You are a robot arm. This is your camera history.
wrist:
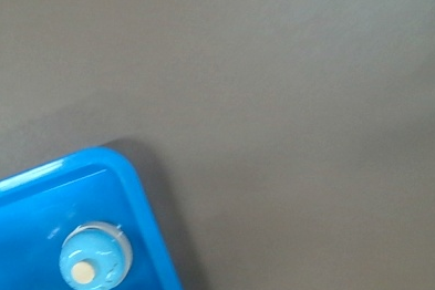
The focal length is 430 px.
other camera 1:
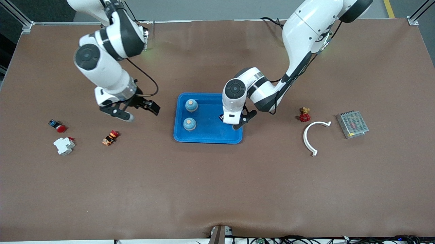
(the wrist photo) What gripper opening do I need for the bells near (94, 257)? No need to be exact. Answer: Approximately 6 cm
